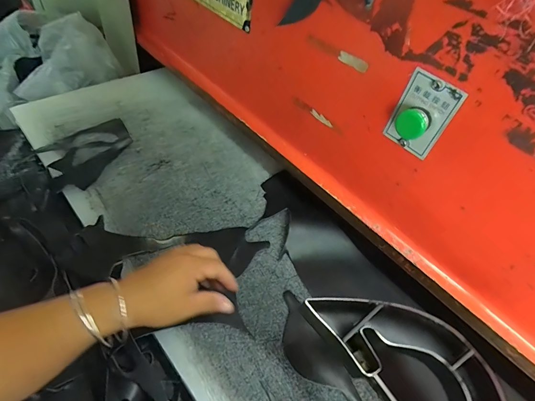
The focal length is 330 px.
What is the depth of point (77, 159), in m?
0.552
